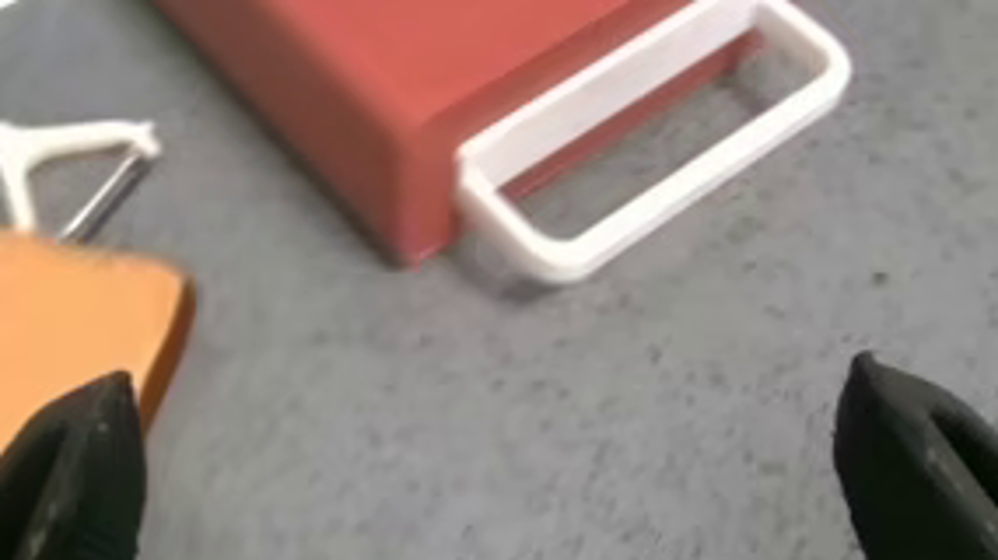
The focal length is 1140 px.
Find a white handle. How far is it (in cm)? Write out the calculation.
Pixel: (744, 5)
Opposite edges: (604, 57), (698, 196)
Size in pixels = sqrt((698 - 604)^2 + (196 - 57)^2) = 168 px
Real size: about 5.9 cm
Distance from the camera = focal length * real size / size in pixels = 1140 * 5.9 / 168 = 40.0 cm
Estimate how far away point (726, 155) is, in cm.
38.9
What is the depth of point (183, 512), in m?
0.38
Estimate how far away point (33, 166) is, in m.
0.43
